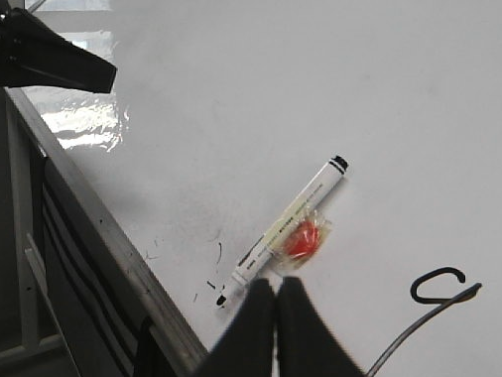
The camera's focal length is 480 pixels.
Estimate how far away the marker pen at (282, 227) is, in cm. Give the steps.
True size ≈ 14.2 cm
Endpoints: (217, 302), (343, 158)
Size in the image = √((343 − 217)² + (302 − 158)²) = 191 px
Distance = focal length × true size / size in the image = 480 × 14.2 / 191 = 35.7 cm
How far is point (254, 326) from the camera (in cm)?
8.7
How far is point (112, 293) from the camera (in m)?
0.573
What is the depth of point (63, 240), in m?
0.696
